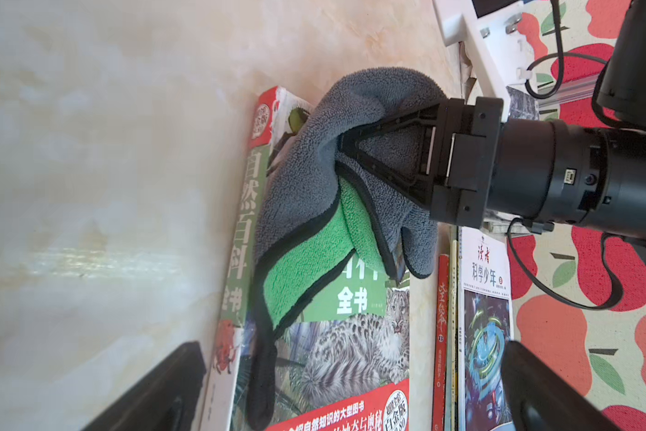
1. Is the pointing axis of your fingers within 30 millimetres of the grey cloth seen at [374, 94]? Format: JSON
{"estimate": false}
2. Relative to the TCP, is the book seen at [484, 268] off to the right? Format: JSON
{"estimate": true}
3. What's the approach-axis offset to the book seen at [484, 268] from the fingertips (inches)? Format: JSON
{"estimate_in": 11.4}
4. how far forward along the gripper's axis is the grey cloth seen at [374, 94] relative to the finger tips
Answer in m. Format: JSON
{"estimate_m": 0.136}
